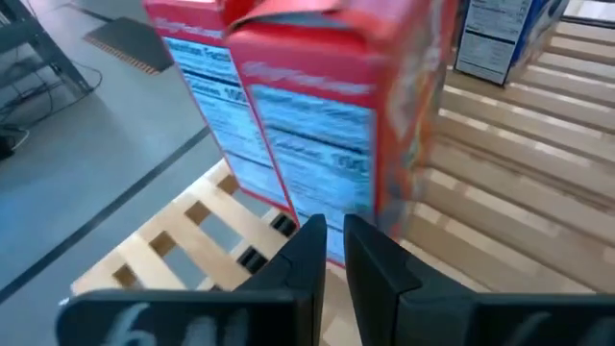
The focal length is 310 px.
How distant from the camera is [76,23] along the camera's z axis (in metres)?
3.43

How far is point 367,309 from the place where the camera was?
77mm

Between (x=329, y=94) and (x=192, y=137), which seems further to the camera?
(x=192, y=137)

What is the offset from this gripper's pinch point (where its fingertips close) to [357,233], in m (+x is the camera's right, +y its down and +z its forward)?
(0.003, -0.003, -0.021)

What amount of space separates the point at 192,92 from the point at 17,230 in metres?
2.12

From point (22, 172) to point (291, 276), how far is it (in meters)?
2.57

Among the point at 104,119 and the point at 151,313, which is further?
the point at 104,119

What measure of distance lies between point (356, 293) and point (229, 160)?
0.11 meters

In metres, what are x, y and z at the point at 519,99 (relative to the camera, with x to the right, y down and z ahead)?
(0.145, -0.052, 0.213)

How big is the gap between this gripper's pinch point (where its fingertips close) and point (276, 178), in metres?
0.06

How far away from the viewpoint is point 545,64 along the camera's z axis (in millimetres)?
233

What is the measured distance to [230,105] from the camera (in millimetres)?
128

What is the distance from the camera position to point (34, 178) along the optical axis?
6.132 feet

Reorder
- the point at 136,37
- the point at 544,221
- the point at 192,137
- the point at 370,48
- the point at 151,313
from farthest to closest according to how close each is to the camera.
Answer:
the point at 136,37 → the point at 192,137 → the point at 544,221 → the point at 370,48 → the point at 151,313

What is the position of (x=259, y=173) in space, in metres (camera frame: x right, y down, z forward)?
(-0.026, -0.001, 0.163)

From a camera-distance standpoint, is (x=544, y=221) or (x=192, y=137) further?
(x=192, y=137)

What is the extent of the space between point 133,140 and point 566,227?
222.5 cm

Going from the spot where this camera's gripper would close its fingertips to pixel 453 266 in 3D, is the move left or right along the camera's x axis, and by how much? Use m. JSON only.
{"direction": "right", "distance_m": 0.058}

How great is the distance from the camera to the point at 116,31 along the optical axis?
3120 mm

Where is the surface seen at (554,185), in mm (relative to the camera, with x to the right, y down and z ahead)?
(133, 6, 167)

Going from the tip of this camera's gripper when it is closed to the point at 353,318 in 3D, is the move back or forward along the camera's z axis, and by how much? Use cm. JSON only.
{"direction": "forward", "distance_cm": 2.9}

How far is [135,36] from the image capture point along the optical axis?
295.9cm

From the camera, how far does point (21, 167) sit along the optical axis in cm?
194.5

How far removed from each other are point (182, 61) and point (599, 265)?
0.657 feet

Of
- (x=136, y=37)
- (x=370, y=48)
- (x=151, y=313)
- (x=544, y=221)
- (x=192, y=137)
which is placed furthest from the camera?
(x=136, y=37)

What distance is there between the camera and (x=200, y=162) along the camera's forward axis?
1.75 m

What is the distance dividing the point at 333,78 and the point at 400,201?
0.07 meters
